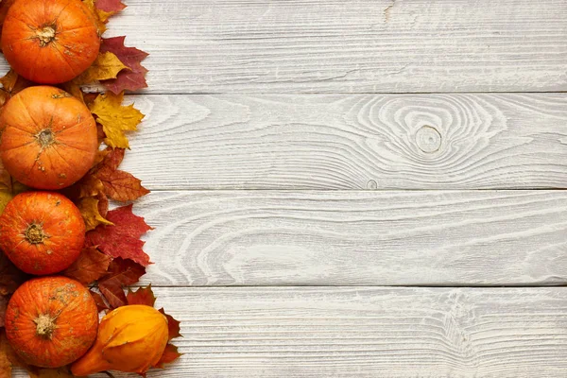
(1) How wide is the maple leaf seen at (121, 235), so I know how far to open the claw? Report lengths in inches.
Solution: 3.1 in.
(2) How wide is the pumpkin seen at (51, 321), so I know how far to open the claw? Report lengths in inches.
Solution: 4.9 in.
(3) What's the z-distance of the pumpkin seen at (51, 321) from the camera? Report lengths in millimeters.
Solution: 1235 mm.
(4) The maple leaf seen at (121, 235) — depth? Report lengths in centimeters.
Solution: 132.6 cm.
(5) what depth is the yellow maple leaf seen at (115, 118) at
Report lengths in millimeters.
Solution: 1329 mm.
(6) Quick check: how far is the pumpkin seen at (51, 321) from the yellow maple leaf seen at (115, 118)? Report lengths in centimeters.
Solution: 29.9 cm.
